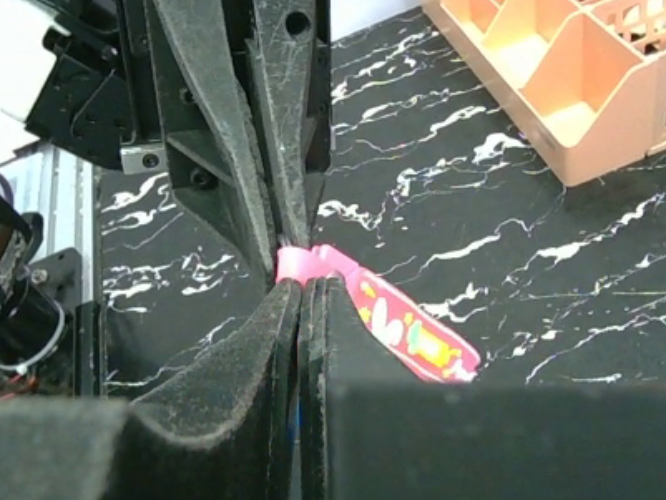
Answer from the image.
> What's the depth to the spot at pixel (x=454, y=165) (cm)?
54.1 cm
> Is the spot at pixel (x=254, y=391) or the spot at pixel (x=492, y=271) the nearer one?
the spot at pixel (x=254, y=391)
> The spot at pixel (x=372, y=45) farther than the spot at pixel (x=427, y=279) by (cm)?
21.9 cm
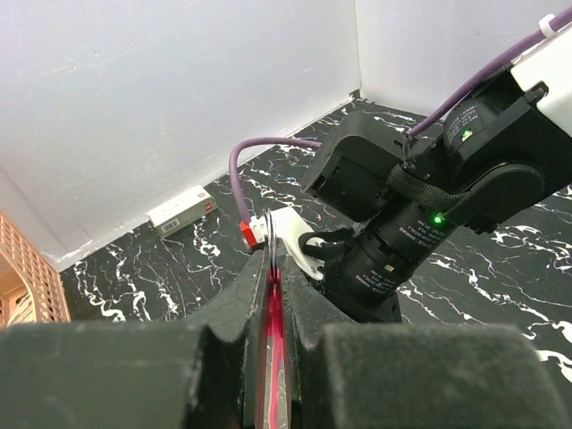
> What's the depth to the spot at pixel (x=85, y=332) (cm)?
3.3 cm
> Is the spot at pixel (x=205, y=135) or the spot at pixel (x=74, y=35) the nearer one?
the spot at pixel (x=74, y=35)
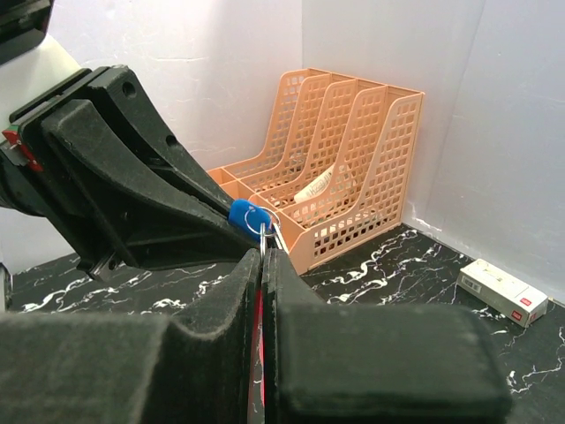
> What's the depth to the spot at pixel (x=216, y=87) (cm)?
76.4 cm
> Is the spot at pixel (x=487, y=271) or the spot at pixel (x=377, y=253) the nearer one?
the spot at pixel (x=487, y=271)
